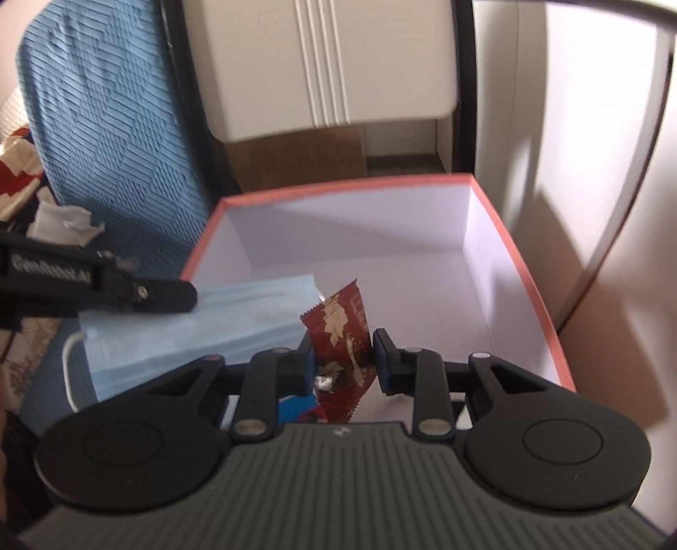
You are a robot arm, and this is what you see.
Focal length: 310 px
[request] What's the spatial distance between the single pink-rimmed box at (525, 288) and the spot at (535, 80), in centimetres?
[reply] ~32.7 cm
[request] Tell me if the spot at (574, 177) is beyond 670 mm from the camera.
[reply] nope
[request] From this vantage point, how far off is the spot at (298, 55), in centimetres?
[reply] 28.3 cm, roughly.
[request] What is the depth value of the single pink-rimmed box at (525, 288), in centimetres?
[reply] Estimated at 22.4 cm.
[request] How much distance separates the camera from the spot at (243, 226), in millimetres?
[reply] The depth is 381 mm.
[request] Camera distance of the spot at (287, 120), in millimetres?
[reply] Its depth is about 332 mm.
